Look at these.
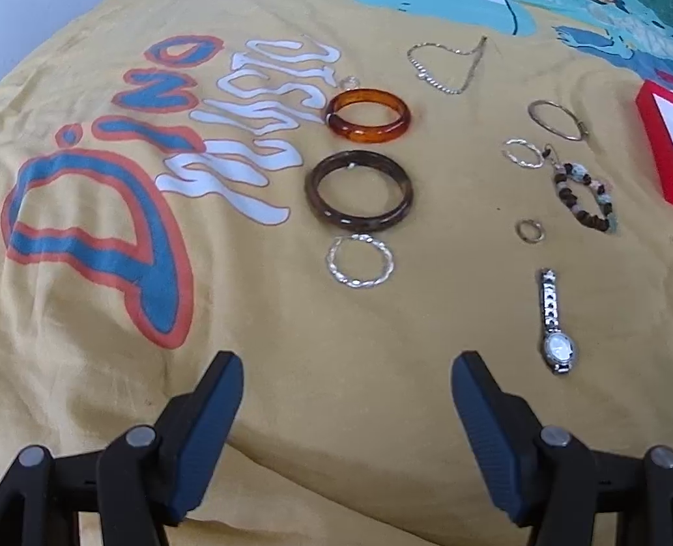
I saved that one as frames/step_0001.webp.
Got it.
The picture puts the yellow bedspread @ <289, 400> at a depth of 0.197 m.
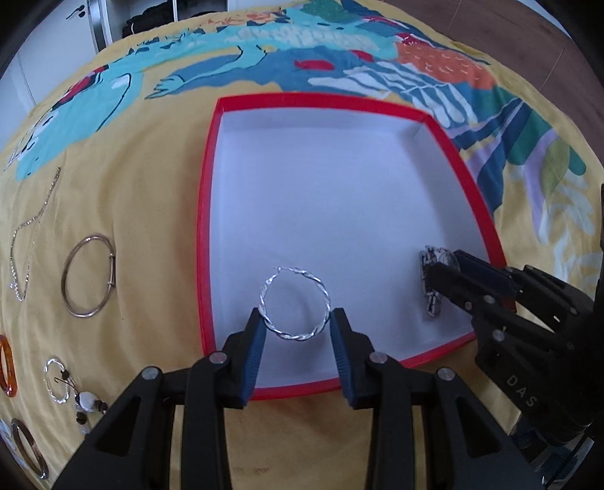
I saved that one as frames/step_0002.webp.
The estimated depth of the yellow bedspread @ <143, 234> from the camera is 0.140 m.
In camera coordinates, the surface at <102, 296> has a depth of 0.122 m.
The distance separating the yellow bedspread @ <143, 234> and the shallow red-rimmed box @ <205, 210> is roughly 0.066 m.
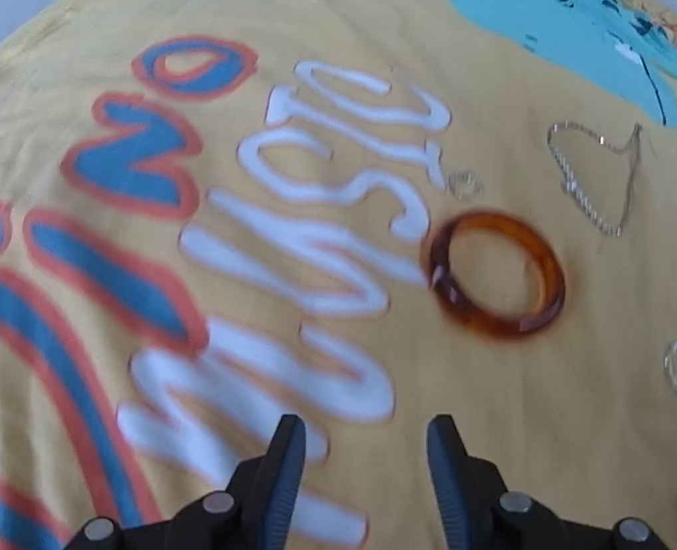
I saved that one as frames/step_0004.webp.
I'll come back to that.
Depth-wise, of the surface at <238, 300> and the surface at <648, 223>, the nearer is the surface at <238, 300>.
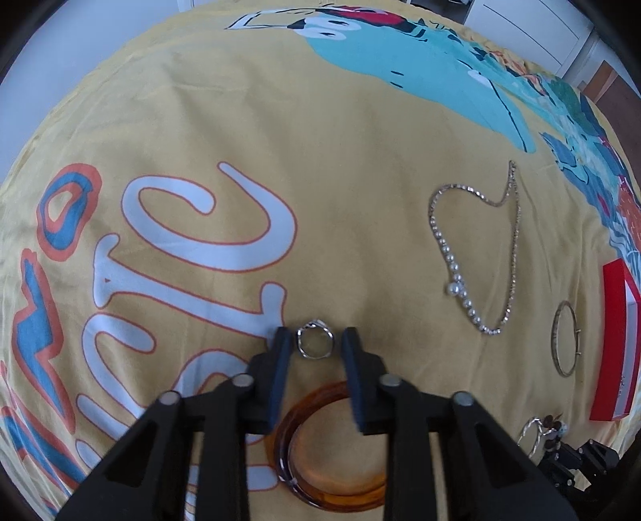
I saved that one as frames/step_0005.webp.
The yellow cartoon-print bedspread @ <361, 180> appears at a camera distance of 0.136 m.
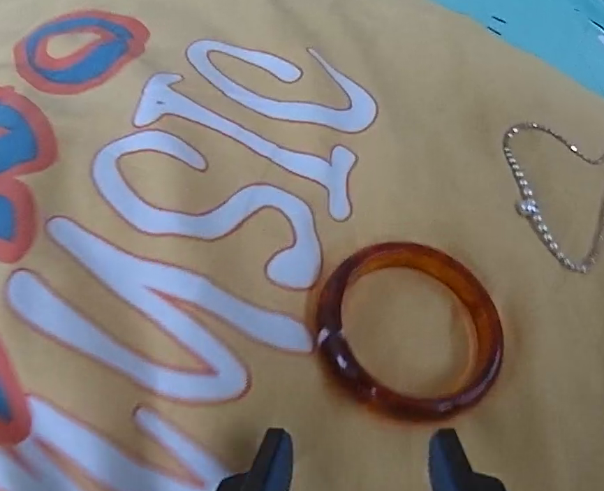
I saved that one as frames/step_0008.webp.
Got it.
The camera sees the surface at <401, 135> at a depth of 0.215 m.
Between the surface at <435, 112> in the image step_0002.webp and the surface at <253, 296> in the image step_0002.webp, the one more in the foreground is the surface at <253, 296> in the image step_0002.webp.
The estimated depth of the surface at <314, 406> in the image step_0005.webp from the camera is 0.098 m.
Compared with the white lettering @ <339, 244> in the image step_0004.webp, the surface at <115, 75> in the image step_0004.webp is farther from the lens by 0.072 m.
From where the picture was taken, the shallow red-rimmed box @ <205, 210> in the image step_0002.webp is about 0.118 m away.
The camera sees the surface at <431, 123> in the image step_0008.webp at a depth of 0.224 m.
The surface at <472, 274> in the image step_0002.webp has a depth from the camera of 0.126 m.
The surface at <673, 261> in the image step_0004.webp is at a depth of 0.224 m.
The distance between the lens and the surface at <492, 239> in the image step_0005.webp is 0.135 m.
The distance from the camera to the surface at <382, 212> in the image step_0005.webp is 0.131 m.
